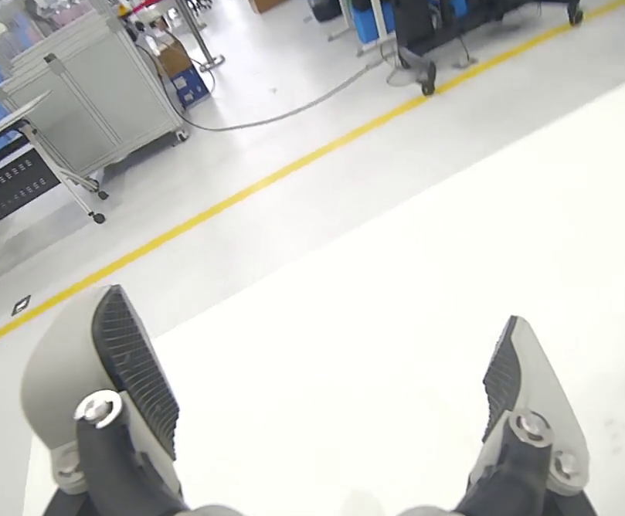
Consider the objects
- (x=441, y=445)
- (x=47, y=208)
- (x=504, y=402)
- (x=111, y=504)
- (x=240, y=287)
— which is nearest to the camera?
(x=111, y=504)

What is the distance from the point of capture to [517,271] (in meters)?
0.322

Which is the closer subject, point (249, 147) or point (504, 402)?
point (504, 402)

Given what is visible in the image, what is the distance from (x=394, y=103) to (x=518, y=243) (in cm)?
199.7

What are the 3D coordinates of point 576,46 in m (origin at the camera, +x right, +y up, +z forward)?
(1.336, 1.077, 1.862)

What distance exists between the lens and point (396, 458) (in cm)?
25.2

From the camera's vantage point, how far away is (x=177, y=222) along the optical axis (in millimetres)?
2071

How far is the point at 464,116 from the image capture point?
1.790m

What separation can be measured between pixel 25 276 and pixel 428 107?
2.585 metres

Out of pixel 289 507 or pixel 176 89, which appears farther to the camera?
pixel 176 89

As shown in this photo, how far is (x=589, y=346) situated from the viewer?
0.255 meters

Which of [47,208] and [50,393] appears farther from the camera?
[47,208]

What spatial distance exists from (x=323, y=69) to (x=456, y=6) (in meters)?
1.005

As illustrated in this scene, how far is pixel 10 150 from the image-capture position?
2288mm

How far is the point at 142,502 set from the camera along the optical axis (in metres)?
0.062

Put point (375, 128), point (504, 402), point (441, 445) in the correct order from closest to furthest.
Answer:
point (504, 402)
point (441, 445)
point (375, 128)

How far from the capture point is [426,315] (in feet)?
1.068

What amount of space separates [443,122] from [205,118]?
2038 mm

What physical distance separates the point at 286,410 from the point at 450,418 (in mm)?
136

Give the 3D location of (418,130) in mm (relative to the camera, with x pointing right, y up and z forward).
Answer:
(518, 622, 1854)

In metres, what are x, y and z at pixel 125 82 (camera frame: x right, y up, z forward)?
(-1.283, 1.203, 2.660)

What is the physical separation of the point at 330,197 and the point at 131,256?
1113 mm

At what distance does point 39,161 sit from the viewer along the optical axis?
2365mm
